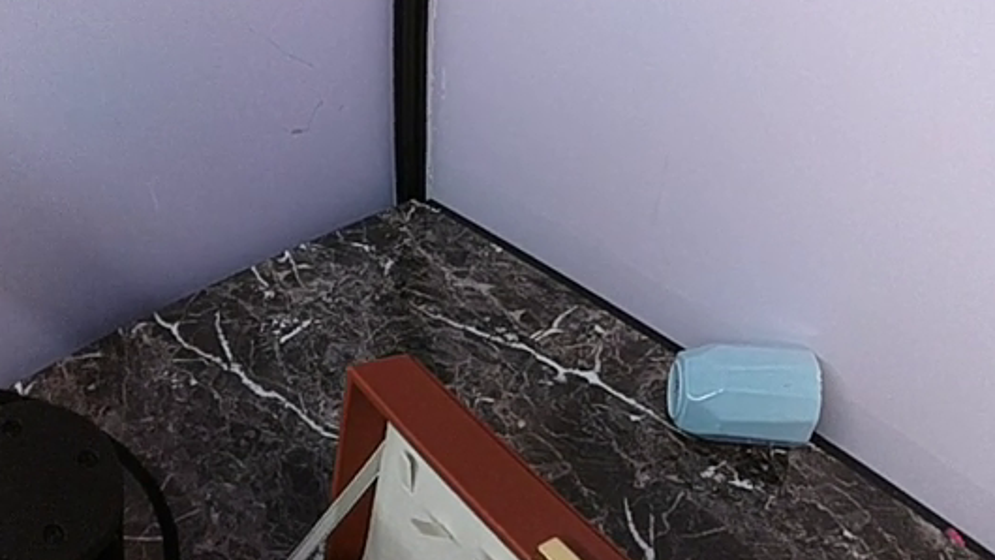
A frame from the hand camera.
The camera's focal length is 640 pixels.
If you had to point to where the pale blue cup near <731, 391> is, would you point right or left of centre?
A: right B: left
A
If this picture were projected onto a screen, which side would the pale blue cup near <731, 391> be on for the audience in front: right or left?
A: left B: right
B
